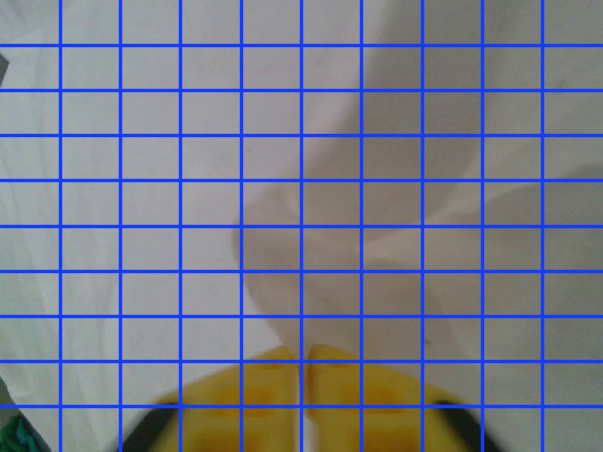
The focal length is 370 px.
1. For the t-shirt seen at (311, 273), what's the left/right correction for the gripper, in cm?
Centering the tool tip on the t-shirt seen at (311, 273) calls for a sideways translation of 0.2 cm right.
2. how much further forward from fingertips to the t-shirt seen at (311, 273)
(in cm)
Ignoring sideways offset, the t-shirt seen at (311, 273) is ahead of the fingertips along the approach axis by 4.4 cm.
